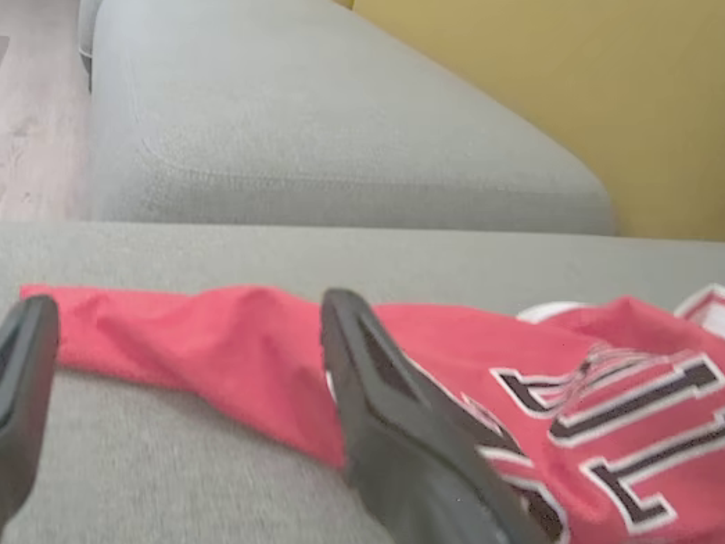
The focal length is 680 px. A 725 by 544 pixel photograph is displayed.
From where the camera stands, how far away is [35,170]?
1.293 metres

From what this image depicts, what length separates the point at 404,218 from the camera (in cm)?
72.8

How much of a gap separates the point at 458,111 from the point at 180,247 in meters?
0.547

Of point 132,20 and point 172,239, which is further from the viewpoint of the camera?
point 132,20

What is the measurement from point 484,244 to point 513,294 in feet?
0.287

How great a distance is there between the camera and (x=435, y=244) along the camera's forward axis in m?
0.517

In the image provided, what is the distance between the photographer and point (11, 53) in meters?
1.918

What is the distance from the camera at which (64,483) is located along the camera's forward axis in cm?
24.2

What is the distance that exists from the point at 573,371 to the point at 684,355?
0.052 meters

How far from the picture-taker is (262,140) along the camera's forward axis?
0.699 meters

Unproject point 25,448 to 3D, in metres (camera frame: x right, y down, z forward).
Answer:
(-0.040, 0.022, 0.075)

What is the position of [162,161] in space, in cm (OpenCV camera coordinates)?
(-19.8, -11.1, 65.6)

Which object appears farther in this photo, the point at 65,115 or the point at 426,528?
the point at 65,115

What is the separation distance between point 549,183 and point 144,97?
18.40 inches

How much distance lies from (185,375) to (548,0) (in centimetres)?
93.6

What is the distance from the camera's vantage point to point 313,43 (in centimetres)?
105.9

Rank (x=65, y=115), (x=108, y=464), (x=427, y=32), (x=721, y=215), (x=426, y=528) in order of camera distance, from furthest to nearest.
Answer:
1. (x=65, y=115)
2. (x=427, y=32)
3. (x=721, y=215)
4. (x=108, y=464)
5. (x=426, y=528)

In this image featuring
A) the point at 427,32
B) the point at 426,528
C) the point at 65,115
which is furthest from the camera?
the point at 65,115

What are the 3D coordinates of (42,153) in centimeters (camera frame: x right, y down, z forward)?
(-69.5, -26.3, 137.4)

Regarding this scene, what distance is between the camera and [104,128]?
0.831 metres

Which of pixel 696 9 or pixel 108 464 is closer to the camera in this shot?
pixel 108 464

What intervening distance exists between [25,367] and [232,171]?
596mm

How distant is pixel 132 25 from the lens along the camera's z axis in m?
1.072
